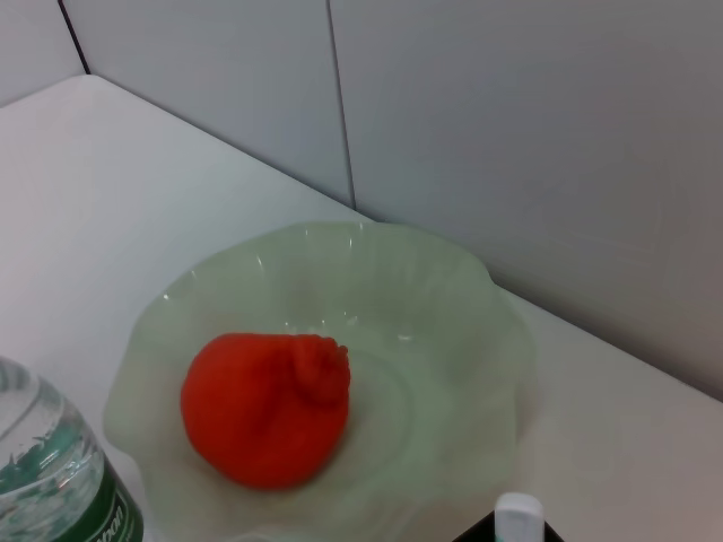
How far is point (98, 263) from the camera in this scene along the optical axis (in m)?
0.516

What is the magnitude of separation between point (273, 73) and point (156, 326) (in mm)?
224

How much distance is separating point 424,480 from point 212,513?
0.362 ft

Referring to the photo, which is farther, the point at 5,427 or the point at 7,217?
the point at 7,217

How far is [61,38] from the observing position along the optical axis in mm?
724

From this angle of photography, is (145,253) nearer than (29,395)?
No

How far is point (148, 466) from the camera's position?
32.6 centimetres

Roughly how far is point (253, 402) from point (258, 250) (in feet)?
0.395

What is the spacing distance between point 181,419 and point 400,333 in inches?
5.53

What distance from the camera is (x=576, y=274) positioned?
1.341 ft

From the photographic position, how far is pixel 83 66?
75.3 cm

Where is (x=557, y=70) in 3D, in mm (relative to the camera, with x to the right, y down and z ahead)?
(92, -99, 337)

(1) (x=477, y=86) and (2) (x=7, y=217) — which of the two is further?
(2) (x=7, y=217)

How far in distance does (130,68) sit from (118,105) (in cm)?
4.0

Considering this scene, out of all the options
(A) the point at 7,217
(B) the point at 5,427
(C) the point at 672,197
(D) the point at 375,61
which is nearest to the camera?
(B) the point at 5,427

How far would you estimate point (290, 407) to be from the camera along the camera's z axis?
1.137 ft

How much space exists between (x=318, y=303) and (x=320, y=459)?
0.115 meters

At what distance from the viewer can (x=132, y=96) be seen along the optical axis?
0.709 meters

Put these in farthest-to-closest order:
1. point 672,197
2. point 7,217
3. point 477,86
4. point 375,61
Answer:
point 7,217 → point 375,61 → point 477,86 → point 672,197

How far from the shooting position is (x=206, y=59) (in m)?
0.572

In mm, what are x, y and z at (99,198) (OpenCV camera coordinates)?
(-226, -63, 579)

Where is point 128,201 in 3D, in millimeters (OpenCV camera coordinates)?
(-201, -59, 573)

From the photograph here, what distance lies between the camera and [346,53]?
44.2 centimetres
